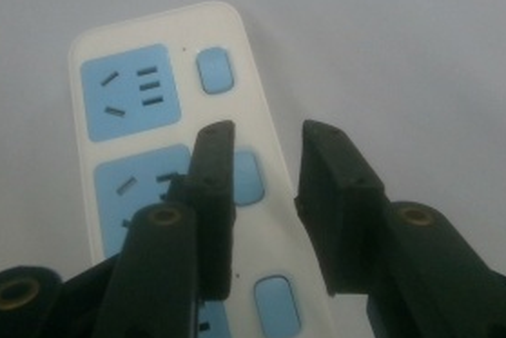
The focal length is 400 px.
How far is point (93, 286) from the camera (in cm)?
6.4
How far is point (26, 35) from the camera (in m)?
0.19
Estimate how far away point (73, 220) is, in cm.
16.1
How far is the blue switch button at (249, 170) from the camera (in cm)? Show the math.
True size ≈ 1.9 cm
Edge pixels: (249, 149), (249, 204)
Size in the image = 204 − 149 = 55 px
Depth = focal length × true size / size in the image = 400 × 1.9 / 55 = 13.8 cm
